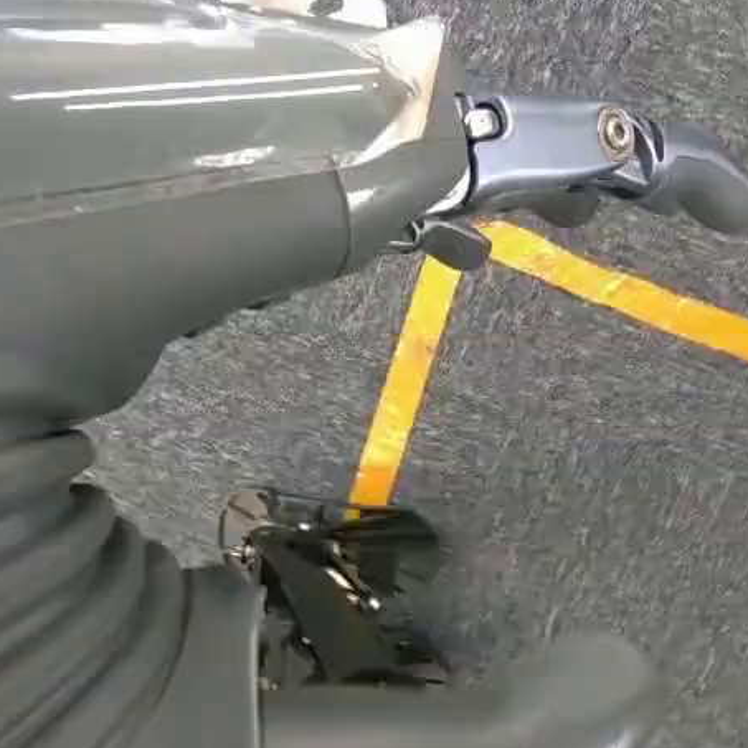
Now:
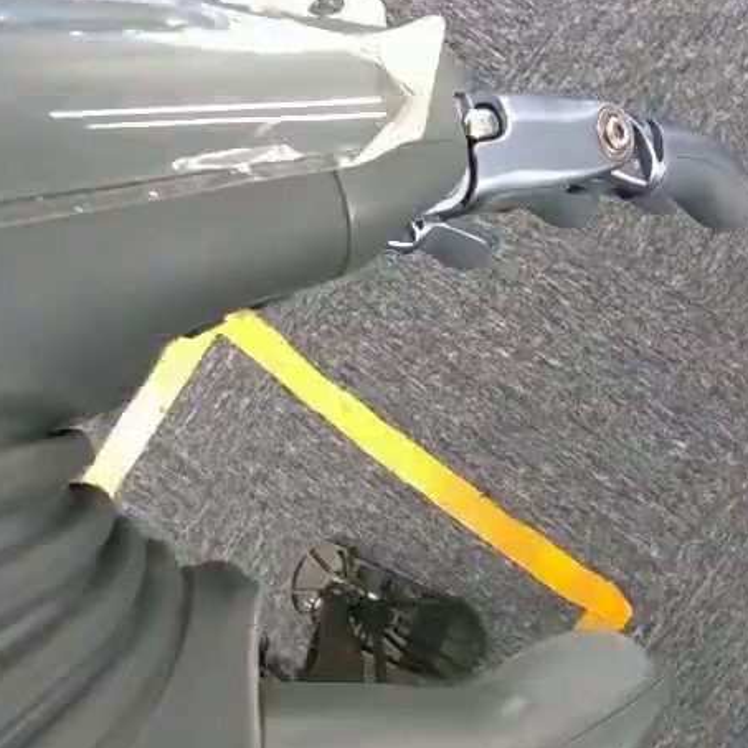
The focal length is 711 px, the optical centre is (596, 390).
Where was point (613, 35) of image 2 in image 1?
out of view
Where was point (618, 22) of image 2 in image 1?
out of view
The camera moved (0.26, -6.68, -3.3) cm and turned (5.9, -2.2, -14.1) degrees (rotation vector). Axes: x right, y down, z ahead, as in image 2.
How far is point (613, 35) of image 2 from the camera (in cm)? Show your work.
Same point in image 1: out of view, so can't triangulate
Depth by eye ≈ 66.8 cm
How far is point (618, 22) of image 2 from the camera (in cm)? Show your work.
Same point in image 1: out of view, so can't triangulate
Depth by eye ≈ 66.9 cm
